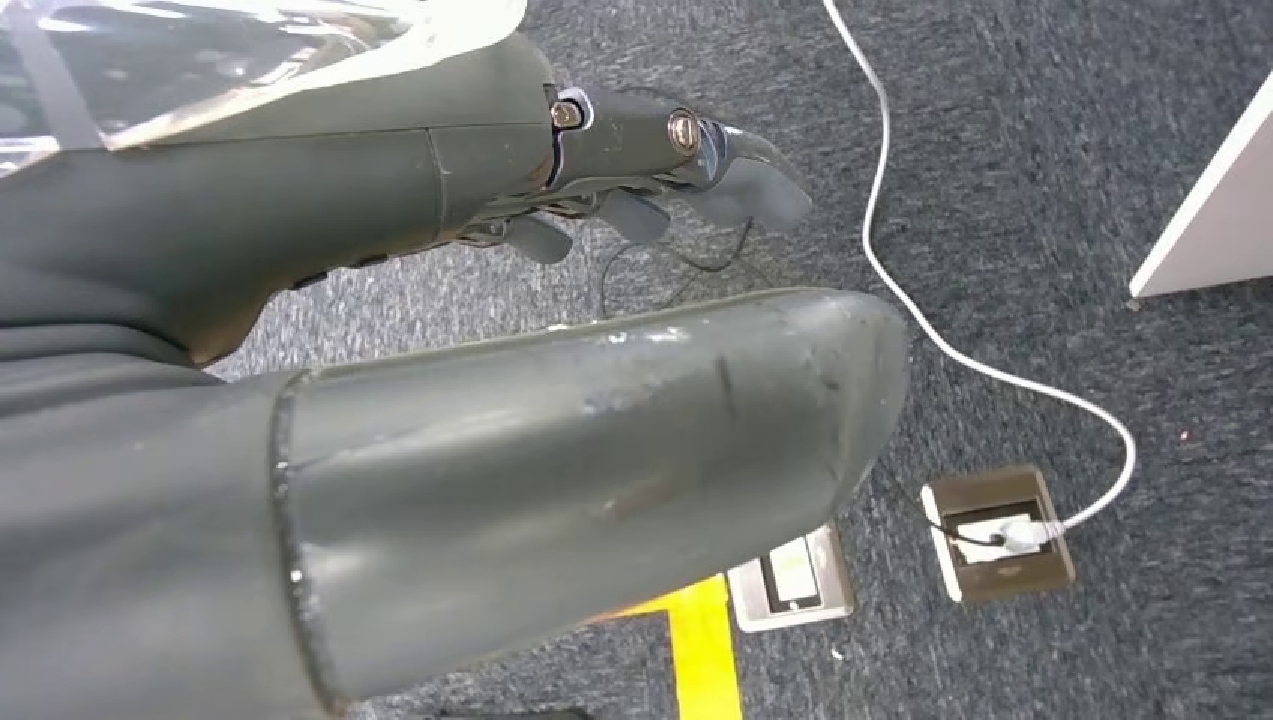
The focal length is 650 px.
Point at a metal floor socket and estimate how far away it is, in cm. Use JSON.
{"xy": [788, 588], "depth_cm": 66.2}
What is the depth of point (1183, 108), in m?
0.733
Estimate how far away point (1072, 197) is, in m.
0.723
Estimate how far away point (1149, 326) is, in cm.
67.3
